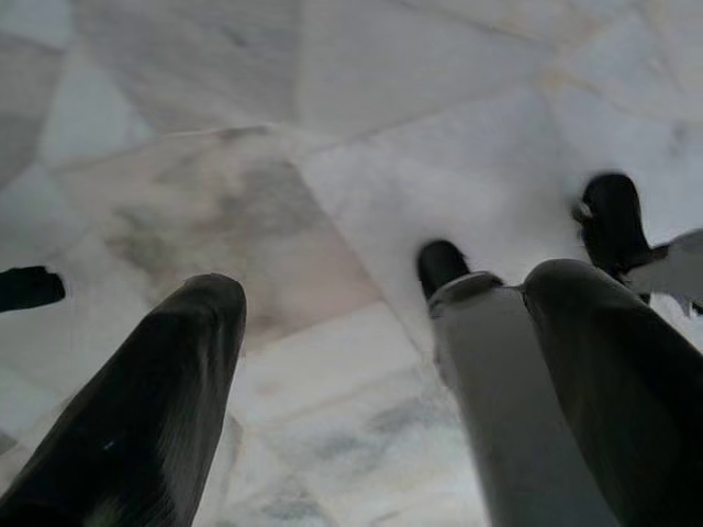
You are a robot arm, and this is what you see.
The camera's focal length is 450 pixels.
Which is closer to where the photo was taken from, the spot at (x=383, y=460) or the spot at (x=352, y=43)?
spot at (x=352, y=43)
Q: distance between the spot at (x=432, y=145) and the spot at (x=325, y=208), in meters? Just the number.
0.163
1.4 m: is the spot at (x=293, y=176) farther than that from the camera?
Nope
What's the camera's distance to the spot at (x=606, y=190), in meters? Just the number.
0.564
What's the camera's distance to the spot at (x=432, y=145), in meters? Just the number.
0.584
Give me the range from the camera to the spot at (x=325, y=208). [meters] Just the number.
0.610
